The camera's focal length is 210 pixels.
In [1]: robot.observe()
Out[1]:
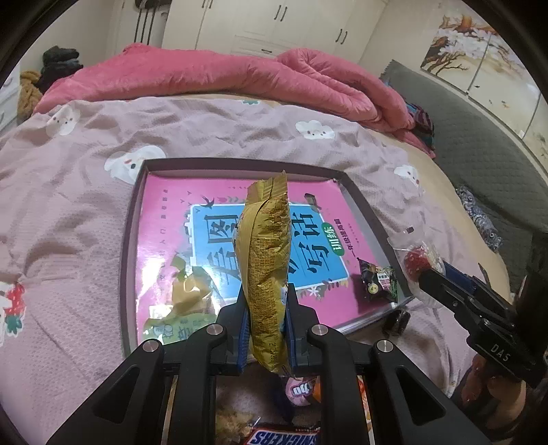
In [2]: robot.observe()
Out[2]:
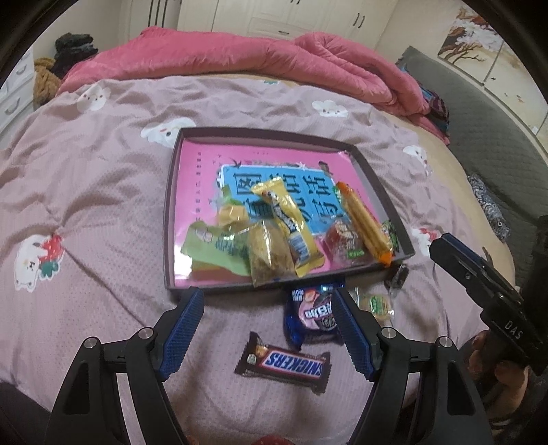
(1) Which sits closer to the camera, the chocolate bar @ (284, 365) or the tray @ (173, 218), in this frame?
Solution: The chocolate bar.
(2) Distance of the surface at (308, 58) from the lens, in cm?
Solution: 54.1 cm.
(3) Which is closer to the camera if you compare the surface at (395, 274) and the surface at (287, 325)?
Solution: The surface at (287, 325).
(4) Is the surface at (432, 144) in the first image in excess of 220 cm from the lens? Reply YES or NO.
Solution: NO.
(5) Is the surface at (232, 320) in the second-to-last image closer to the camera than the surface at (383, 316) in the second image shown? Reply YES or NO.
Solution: YES.
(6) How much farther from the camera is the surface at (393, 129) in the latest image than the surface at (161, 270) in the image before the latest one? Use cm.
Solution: 37.3 cm.
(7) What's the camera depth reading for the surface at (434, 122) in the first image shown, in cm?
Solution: 105.2 cm.
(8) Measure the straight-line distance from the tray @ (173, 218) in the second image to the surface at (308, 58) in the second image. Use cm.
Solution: 72.7 cm.
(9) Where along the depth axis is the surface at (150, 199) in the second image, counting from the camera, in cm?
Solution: 21.2 cm.
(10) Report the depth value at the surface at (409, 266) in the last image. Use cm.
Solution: 25.8 cm.
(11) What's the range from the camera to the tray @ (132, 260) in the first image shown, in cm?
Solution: 16.0 cm.
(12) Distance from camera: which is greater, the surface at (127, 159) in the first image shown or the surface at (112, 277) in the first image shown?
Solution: The surface at (127, 159) in the first image shown.
